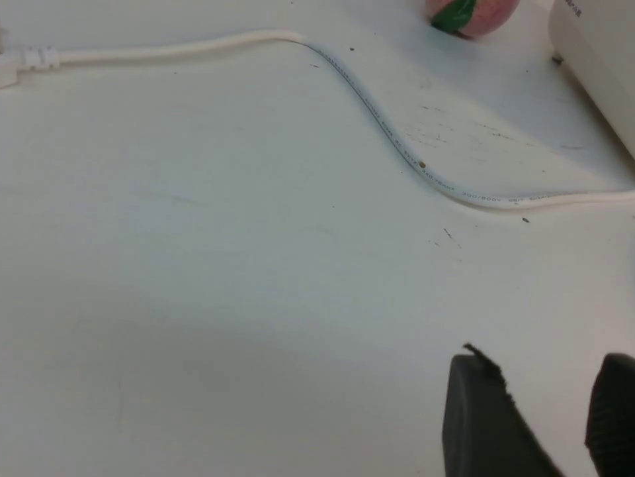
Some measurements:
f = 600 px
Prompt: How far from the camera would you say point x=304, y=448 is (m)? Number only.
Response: 0.198

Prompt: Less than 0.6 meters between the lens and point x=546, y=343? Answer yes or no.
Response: Yes

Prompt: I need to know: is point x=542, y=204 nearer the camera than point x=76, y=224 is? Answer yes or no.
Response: No

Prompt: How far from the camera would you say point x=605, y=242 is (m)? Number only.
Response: 0.348

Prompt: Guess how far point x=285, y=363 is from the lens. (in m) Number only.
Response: 0.218

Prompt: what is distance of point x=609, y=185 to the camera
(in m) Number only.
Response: 0.400

